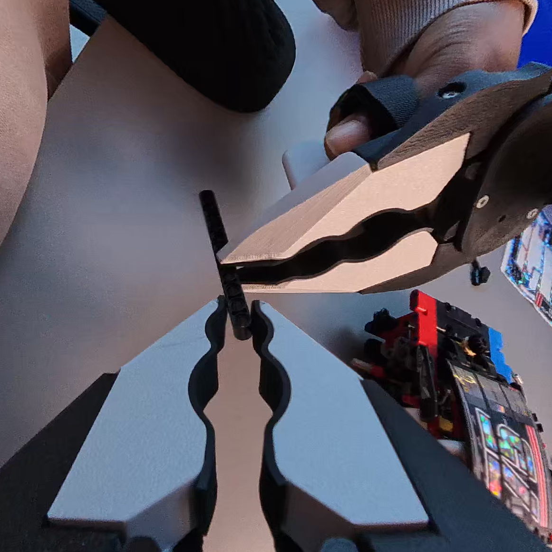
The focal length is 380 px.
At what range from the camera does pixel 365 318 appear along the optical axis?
0.959ft

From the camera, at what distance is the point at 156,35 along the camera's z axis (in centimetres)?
27.4

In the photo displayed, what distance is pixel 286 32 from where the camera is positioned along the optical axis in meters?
0.346

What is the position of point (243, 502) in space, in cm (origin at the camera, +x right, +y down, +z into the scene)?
(-1.7, 12.1, 18.5)

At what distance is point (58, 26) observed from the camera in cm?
22.2

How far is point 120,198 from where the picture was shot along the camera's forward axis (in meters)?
0.221

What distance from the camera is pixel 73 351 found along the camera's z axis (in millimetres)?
173

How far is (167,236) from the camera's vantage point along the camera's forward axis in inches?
8.99

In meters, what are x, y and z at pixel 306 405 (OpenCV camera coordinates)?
(0.007, 0.030, 0.084)

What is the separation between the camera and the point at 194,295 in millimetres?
222

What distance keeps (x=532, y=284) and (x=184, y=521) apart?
1.630 feet

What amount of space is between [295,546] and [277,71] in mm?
327

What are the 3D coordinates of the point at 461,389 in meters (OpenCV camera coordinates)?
(0.102, 0.065, 0.215)

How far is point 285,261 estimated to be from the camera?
16.4cm
